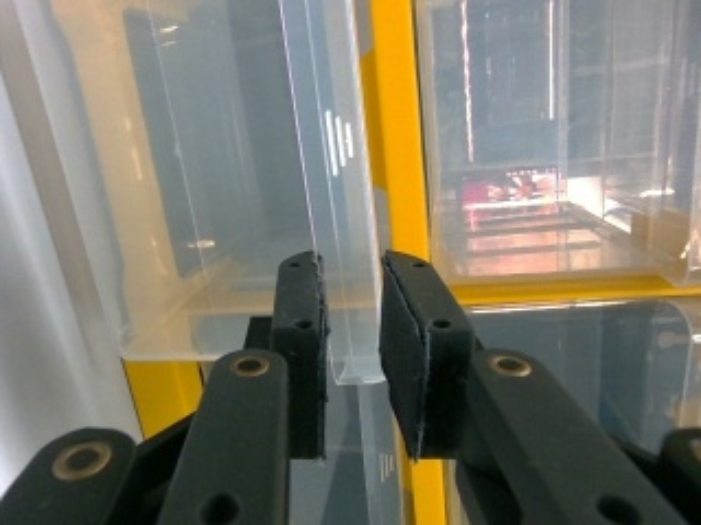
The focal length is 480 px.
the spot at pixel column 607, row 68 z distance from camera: 0.148 m
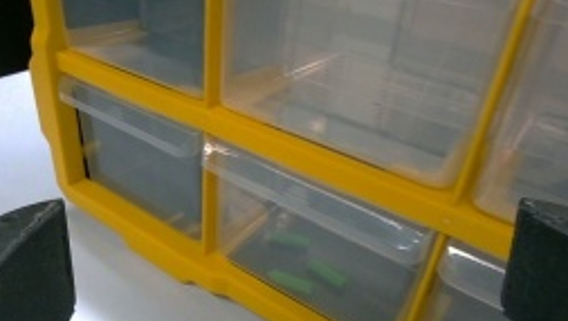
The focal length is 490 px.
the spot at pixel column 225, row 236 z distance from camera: 0.275 m
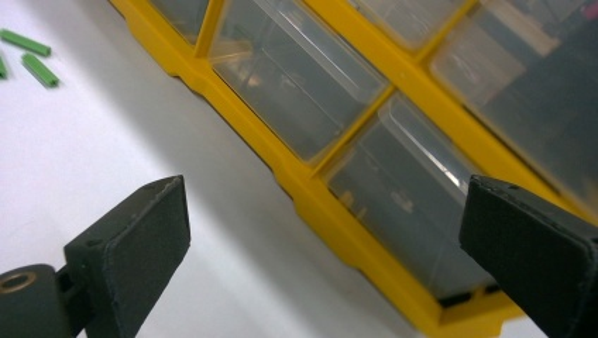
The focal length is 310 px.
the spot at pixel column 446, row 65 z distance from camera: 0.137 m
